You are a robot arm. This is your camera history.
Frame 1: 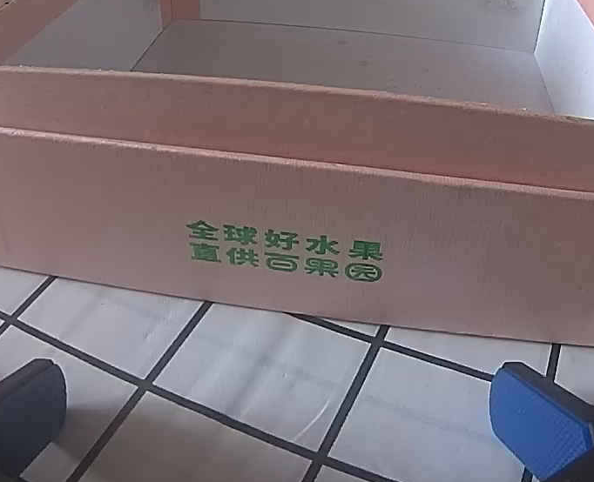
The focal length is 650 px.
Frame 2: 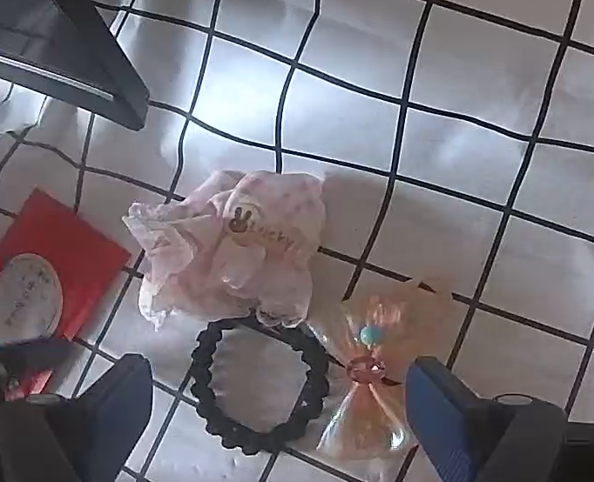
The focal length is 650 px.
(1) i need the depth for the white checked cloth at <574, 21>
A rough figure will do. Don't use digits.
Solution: nineteen centimetres
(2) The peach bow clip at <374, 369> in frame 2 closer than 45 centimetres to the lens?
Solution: yes
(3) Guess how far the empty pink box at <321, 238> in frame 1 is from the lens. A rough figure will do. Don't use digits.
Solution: fifteen centimetres
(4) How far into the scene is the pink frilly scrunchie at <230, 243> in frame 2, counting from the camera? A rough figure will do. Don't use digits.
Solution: twenty-four centimetres
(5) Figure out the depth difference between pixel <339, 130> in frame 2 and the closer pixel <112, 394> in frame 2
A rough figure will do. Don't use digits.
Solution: fourteen centimetres
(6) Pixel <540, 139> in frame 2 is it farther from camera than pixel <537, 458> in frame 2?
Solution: yes
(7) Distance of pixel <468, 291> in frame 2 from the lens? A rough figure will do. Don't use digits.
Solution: twenty-four centimetres
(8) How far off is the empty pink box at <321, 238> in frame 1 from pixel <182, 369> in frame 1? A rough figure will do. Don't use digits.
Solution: five centimetres
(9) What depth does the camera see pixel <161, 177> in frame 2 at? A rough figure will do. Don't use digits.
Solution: twenty-nine centimetres
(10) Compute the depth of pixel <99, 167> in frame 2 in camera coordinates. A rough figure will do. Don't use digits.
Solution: twenty-nine centimetres
